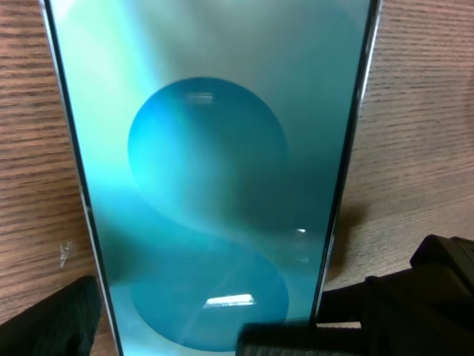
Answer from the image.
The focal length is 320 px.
Q: Do the fingers need to come up or go down in the wrist cam's view to aim at the phone at (211, 85)?
A: up
Q: What left-right shift would put the TCP in line with the phone at (211, 85) in millimeters? A rough figure will do. Write numbers in words.
A: left: three millimetres
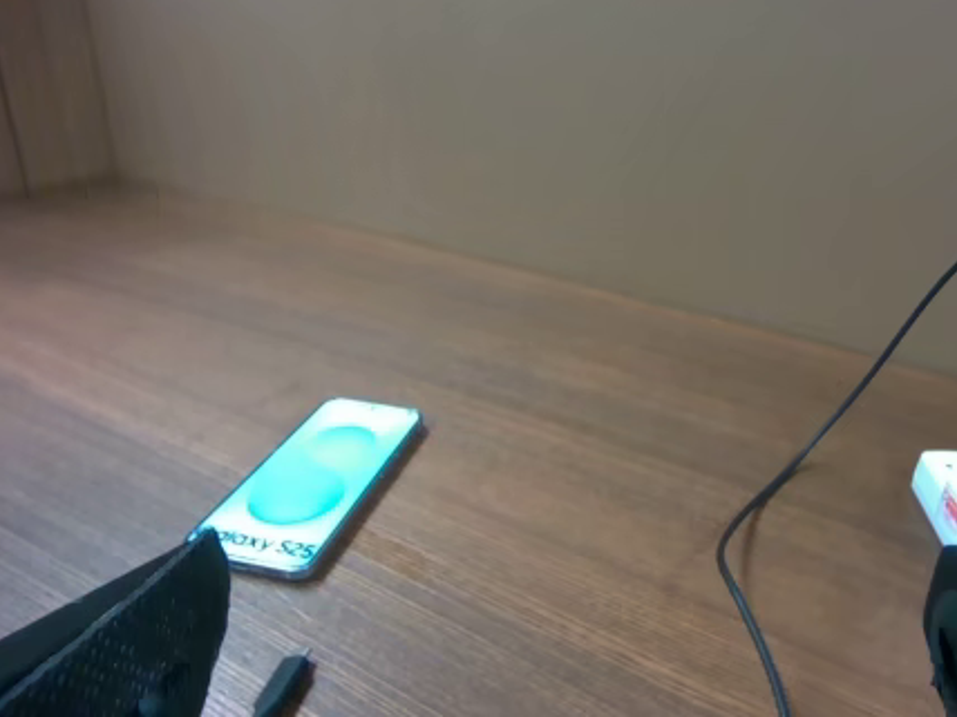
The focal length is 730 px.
Q: What left-right shift would put the TCP in line with the phone in millimeters? A rough figure will do. Write numbers in words.
A: left: one hundred fifty-three millimetres
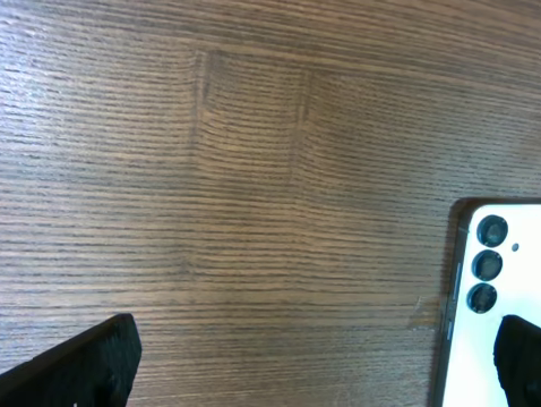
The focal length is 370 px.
Q: What left-right shift would put the TCP in line with the phone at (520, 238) in millimeters? A rough figure will do. Write numbers in words.
A: right: ninety-one millimetres
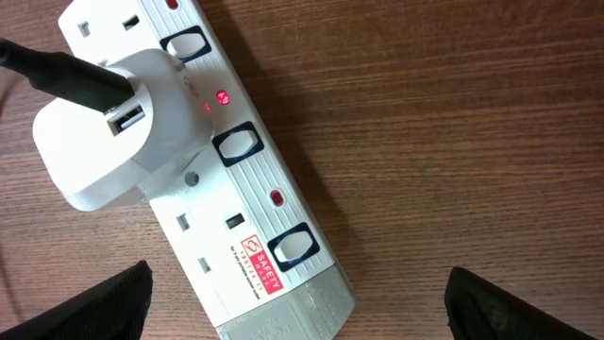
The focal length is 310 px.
Q: What left-right shift would put the TCP in line with the white adapter at (179, 149) in millimeters? A rough figure will do. Write numbers in words.
A: left: forty-six millimetres
